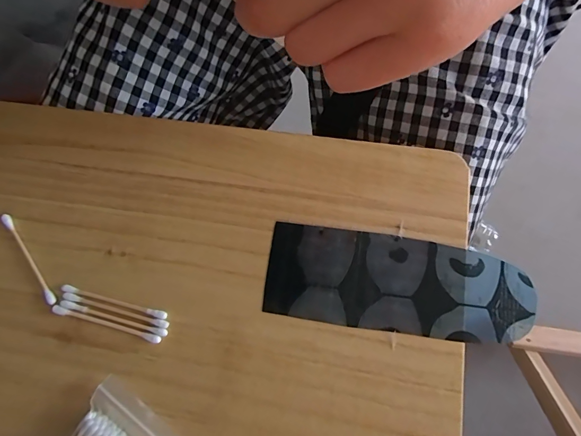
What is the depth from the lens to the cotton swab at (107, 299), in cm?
22.5
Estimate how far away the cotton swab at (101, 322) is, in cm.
22.2
